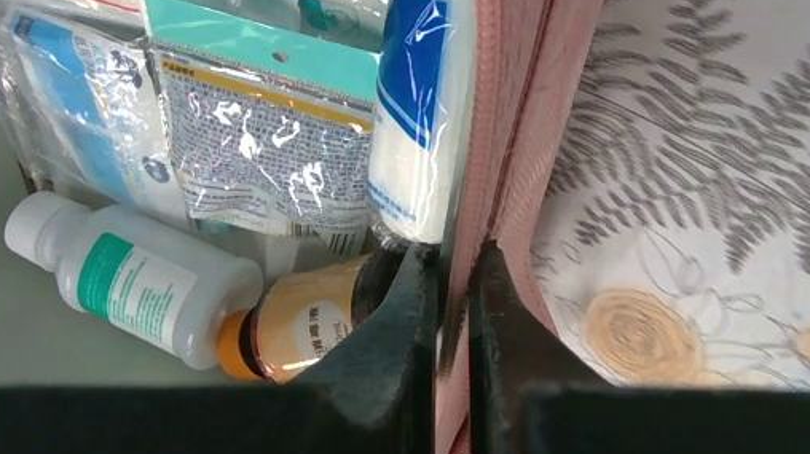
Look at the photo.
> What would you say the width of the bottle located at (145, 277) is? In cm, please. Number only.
3.8
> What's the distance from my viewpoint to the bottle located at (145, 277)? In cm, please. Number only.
24.0
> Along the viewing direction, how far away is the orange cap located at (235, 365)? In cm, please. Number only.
23.6
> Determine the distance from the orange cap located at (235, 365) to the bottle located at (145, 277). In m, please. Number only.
0.044
